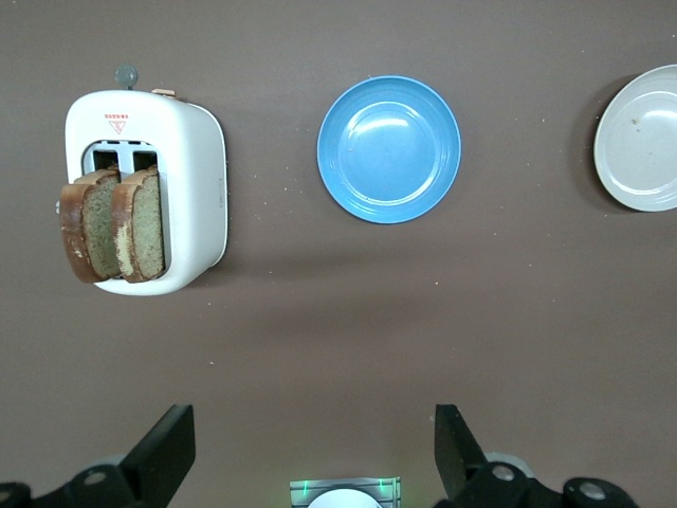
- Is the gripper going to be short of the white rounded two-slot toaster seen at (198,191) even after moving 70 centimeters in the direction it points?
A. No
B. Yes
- A
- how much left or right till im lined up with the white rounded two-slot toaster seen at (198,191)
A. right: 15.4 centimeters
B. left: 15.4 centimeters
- B
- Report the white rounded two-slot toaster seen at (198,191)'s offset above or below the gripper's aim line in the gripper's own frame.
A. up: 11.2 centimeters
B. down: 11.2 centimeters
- A
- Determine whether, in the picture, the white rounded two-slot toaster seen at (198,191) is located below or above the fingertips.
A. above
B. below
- A
